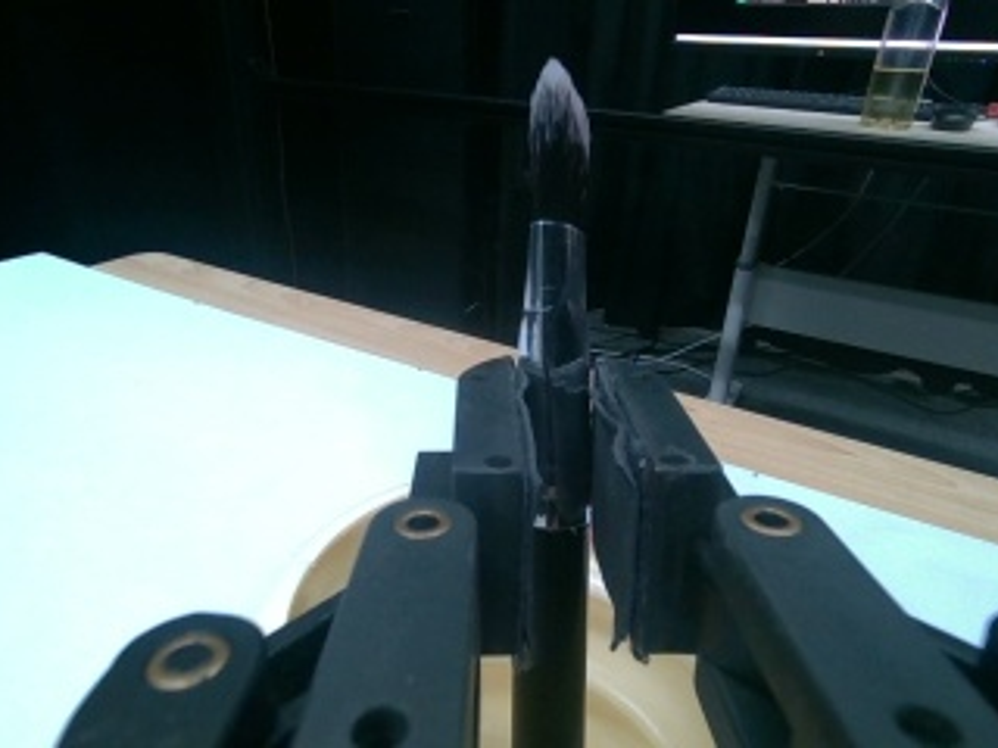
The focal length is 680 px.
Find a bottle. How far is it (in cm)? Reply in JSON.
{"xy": [915, 38], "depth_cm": 99.3}
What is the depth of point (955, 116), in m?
1.04
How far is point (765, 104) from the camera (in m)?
1.23
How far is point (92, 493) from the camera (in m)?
0.29
